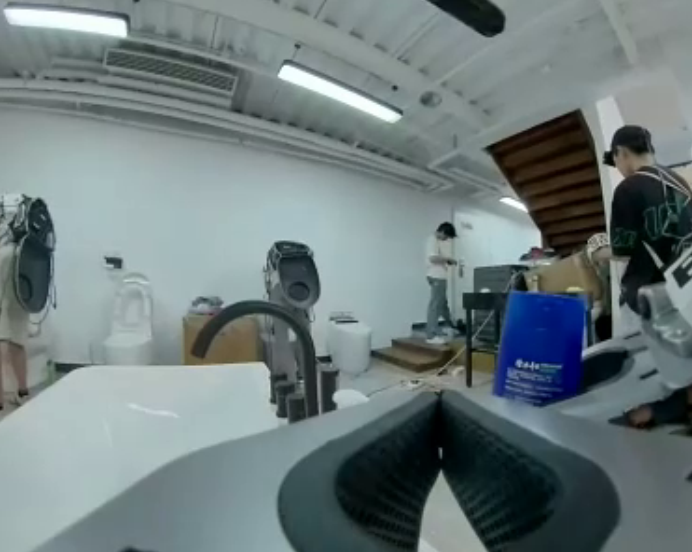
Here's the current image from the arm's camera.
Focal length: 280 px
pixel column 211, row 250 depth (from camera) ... 2.83 m
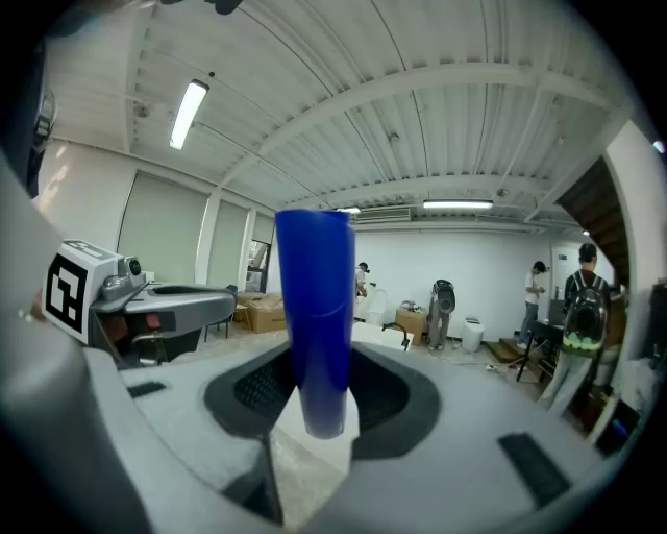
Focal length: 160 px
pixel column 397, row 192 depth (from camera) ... 2.28 m
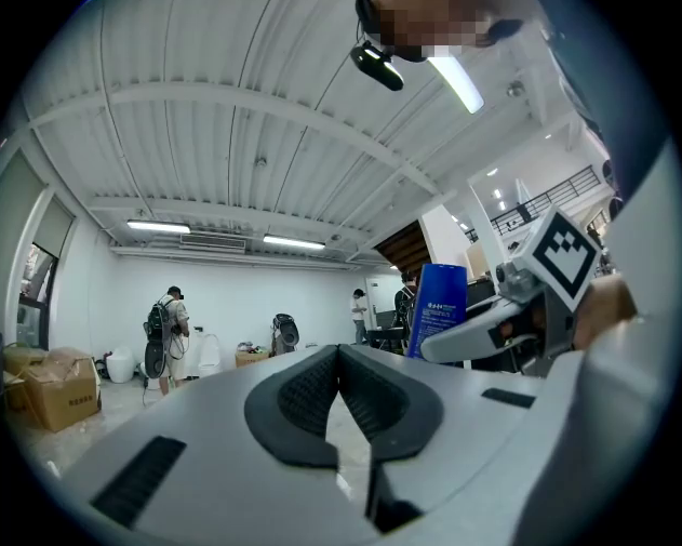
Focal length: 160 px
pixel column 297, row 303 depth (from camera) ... 3.69 m
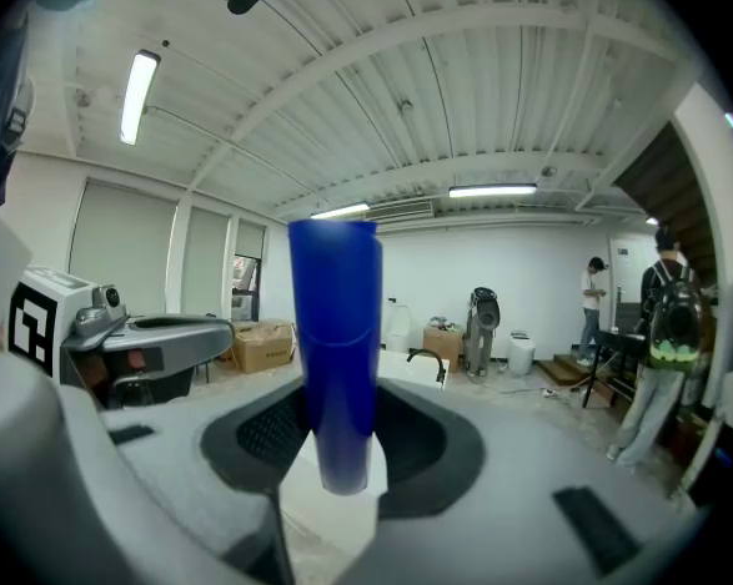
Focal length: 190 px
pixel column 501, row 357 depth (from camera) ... 2.83 m
